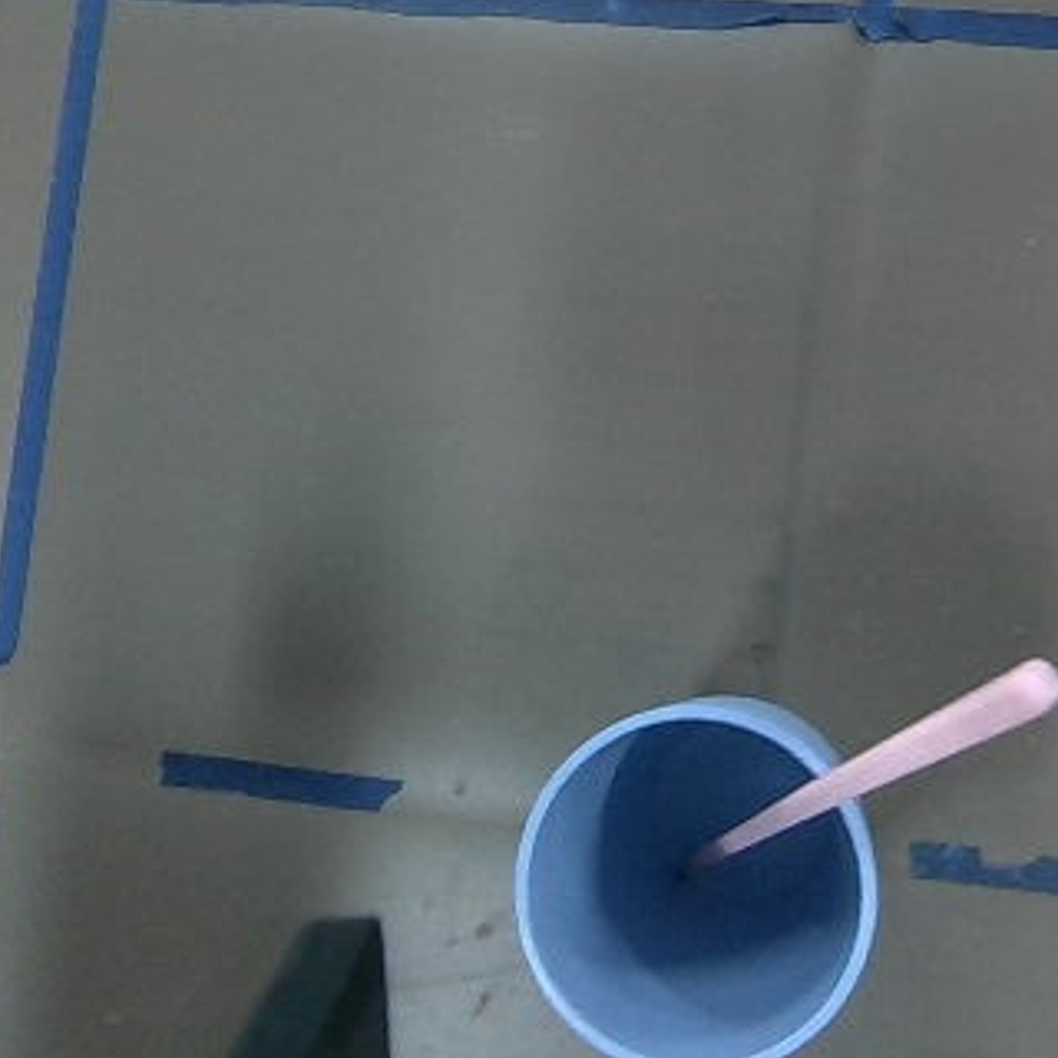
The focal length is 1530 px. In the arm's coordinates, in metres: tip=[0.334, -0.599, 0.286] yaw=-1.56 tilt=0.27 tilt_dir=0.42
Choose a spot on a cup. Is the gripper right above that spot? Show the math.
Cup: at (692, 973)
Spot straight below the gripper: (881, 798)
Gap right in the picture ≈ -0.051 m
Gap up in the picture ≈ -0.050 m
Picture right, in the arm's axes = (cos(yaw), sin(yaw)) = (cos(-1.56), sin(-1.56)) = (0.011, -1.000)
Picture up, in the arm's axes = (-sin(yaw), cos(yaw)) = (1.000, 0.011)
Move = gap right × picture right + gap up × picture up = -0.051 × (0.011, -1.000) + (-0.050) × (1.000, 0.011) = (-0.051, 0.050) m
Goal = tip + move = (0.334, -0.599) + (-0.051, 0.050) = (0.283, -0.549) m
Length of the move = √((-0.051)² + 0.050²) = 0.071 m
Lined up (within 0.02 m)? 0.071 ≥ 0.02, so no
